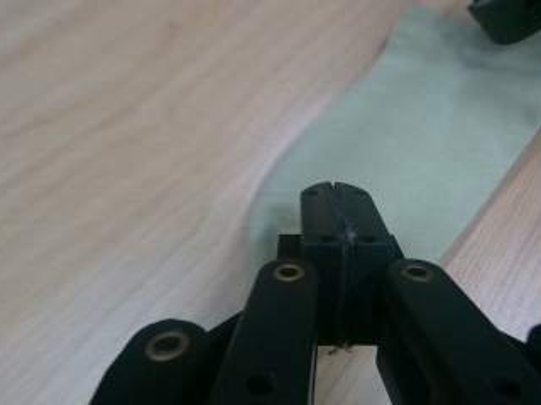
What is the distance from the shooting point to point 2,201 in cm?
15.7

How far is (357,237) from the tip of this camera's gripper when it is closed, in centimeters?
3.6

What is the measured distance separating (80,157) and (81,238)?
1.54 inches

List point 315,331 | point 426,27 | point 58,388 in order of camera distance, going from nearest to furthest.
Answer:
point 315,331 → point 58,388 → point 426,27

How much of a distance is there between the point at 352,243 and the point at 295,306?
0.021 m

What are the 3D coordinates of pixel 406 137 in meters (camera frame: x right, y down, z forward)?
(0.058, -0.027, 0.151)

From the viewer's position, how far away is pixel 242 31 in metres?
0.196

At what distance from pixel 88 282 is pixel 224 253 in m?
0.050

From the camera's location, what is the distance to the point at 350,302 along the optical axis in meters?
0.077

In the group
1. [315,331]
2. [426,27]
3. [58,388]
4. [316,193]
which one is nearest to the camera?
[315,331]

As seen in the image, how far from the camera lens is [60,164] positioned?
16.4 centimetres

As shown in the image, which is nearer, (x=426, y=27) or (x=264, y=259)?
(x=264, y=259)

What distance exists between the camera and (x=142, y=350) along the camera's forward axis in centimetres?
5.9

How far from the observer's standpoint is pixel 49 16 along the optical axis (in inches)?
8.31

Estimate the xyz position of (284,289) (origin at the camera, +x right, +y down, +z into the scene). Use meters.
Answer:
(0.003, 0.016, 0.067)

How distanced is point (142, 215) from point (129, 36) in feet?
0.355

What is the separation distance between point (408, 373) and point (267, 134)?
119mm

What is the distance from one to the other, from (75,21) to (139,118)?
8.5 cm

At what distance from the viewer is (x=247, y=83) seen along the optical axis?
179 mm

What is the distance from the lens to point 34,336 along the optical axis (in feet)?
0.430

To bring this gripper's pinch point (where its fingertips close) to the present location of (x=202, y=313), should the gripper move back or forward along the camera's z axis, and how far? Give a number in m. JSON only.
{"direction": "forward", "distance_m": 0.018}

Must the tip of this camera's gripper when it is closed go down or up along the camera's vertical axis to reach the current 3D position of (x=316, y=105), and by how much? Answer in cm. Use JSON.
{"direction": "up", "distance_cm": 5.3}

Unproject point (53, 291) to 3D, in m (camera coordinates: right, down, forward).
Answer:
(-0.078, 0.032, 0.138)

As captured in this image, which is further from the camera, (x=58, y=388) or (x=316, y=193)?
(x=58, y=388)

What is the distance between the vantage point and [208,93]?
0.177m

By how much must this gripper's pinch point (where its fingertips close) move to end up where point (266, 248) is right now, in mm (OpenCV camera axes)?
(-19, 9, 18)

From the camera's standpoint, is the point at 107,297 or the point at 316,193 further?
the point at 107,297
